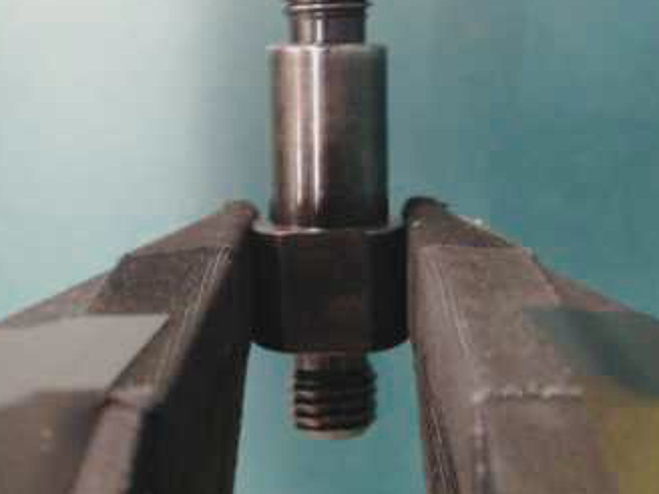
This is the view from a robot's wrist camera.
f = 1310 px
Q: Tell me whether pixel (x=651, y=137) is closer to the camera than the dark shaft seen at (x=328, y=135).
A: no
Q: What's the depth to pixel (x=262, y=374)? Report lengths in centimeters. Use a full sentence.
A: Pixel (x=262, y=374) lies at roughly 20.2cm from the camera.
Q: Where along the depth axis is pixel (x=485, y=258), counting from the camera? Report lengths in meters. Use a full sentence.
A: From the viewpoint of this photo, pixel (x=485, y=258) is 0.125m away.
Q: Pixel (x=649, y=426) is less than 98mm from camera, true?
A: yes
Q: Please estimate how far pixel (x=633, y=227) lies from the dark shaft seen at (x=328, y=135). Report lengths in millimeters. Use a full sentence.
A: The real-world distance between pixel (x=633, y=227) and the dark shaft seen at (x=328, y=135) is approximately 67mm.
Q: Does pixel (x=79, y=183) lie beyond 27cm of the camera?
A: no
